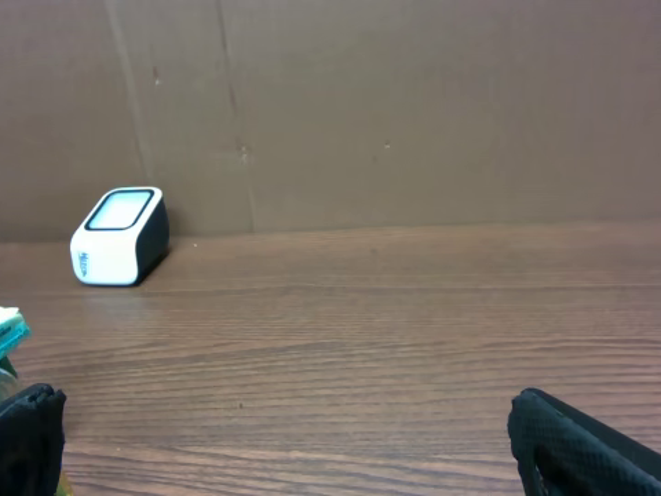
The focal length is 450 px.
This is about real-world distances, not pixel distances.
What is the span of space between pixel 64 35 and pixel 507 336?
62.5 centimetres

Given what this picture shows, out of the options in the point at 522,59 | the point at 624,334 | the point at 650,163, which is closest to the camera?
the point at 624,334

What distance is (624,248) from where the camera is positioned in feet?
1.750

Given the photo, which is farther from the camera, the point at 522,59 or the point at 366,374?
the point at 522,59

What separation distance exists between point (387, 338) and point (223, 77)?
0.382m

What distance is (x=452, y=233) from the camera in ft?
1.965

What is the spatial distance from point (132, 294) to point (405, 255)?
32.8 cm

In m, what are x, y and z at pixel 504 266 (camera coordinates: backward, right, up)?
(-0.515, 0.194, -0.021)

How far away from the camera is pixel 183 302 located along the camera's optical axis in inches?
19.11

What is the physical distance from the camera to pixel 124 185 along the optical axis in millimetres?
629

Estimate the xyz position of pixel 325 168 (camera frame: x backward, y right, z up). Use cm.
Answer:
(-60.0, -0.8, 10.6)

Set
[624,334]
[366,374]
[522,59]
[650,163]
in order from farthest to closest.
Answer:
1. [650,163]
2. [522,59]
3. [624,334]
4. [366,374]

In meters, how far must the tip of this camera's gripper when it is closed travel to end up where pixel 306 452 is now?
0.234

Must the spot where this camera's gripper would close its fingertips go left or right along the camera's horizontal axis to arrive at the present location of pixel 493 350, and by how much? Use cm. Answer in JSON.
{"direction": "right", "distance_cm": 14.4}

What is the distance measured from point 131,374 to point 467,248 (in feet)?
1.316

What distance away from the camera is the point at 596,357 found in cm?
37.2

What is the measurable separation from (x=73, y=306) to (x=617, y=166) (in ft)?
2.221

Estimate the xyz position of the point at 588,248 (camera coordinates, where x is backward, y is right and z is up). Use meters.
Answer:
(-0.539, 0.298, -0.001)

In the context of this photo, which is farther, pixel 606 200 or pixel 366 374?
pixel 606 200

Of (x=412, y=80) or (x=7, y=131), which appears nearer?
(x=412, y=80)

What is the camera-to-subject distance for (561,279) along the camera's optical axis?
0.483 meters

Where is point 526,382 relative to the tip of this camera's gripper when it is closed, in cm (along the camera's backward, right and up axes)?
(-25.8, 15.6, -6.8)

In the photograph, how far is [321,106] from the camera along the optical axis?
0.566m

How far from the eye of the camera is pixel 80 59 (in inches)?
21.93

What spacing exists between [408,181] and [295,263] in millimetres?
189

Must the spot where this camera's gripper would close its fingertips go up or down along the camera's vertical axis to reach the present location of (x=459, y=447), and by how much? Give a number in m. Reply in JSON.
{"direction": "down", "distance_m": 0.097}

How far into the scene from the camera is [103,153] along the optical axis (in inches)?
24.07
